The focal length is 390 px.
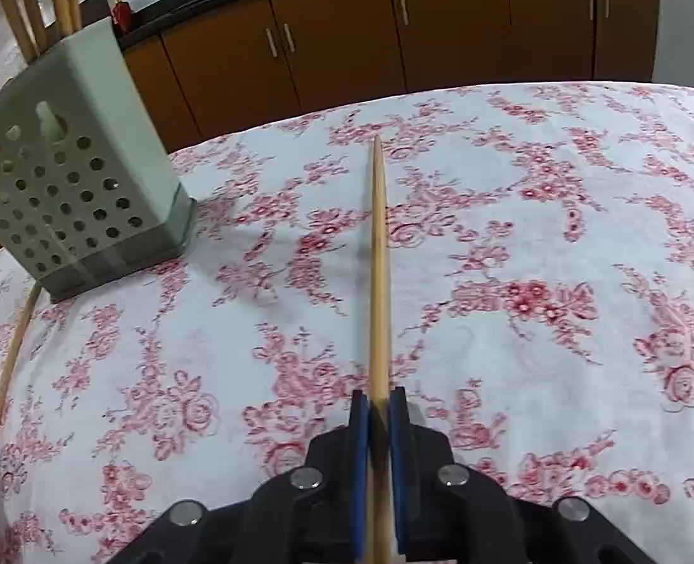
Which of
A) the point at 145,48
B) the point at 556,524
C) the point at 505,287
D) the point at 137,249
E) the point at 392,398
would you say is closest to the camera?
the point at 556,524

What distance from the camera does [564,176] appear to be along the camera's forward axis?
0.195 metres

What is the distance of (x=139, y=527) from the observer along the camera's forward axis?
0.367ft

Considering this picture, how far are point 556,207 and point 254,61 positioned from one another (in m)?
1.244

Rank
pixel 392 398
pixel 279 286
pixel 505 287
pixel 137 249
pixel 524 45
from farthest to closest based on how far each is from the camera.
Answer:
pixel 524 45
pixel 137 249
pixel 279 286
pixel 505 287
pixel 392 398

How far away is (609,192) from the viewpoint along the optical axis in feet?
0.586

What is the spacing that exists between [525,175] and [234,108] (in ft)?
4.167

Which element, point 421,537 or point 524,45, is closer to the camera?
point 421,537

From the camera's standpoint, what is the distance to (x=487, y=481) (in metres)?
0.071

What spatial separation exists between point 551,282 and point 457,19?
130.7cm

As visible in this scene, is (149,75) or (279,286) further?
(149,75)

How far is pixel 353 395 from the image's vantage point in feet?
0.375

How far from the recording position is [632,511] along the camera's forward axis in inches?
3.18

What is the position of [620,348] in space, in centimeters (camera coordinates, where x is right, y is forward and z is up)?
(10.3, 11.9, -2.4)

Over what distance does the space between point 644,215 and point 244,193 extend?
24.0 cm

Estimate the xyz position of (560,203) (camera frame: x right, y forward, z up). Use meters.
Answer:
(0.111, 0.180, 0.043)

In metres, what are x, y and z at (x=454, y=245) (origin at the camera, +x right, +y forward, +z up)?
(0.049, 0.174, 0.017)

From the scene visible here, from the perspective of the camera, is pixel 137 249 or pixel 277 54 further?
pixel 277 54

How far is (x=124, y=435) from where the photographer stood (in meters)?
0.141

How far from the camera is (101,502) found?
0.121 metres

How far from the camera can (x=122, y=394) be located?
0.156 m

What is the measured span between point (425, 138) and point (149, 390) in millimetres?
222

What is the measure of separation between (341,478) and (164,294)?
0.512ft
